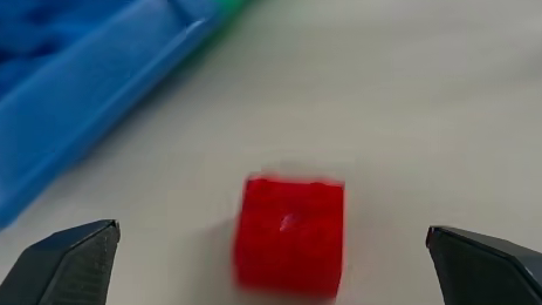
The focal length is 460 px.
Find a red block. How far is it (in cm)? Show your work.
Location: (290, 226)
Opposite edges: (284, 291), (295, 181)
Span in pixels = √((295 - 284)² + (291 - 181)²) = 111 px
Actual span ≈ 3.5 cm
Distance = focal length × actual span / span in pixels = 460 × 3.5 / 111 = 14.5 cm
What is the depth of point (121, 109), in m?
0.17
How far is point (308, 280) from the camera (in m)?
0.14
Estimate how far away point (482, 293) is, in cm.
8.0
